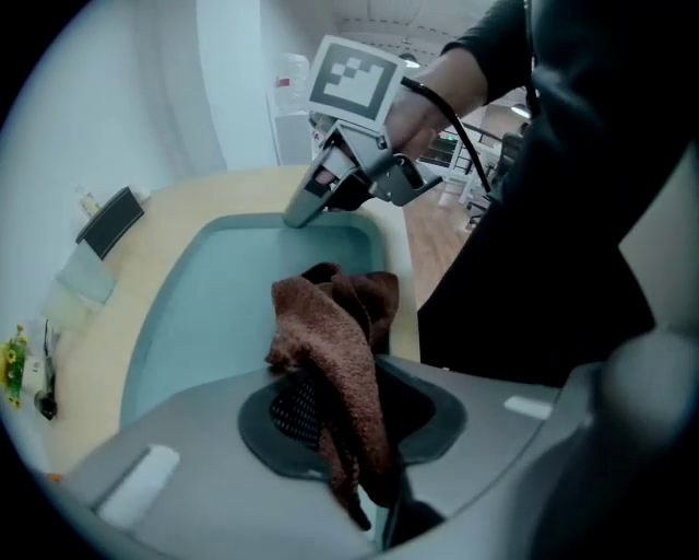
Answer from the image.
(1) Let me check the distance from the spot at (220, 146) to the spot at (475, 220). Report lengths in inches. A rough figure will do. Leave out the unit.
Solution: 90
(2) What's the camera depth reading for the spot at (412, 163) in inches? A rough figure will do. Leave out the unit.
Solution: 5
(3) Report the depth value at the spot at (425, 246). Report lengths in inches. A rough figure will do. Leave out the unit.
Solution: 50
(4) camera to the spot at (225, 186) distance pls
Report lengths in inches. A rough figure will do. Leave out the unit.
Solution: 11
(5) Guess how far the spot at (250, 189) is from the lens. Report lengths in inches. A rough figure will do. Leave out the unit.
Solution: 11
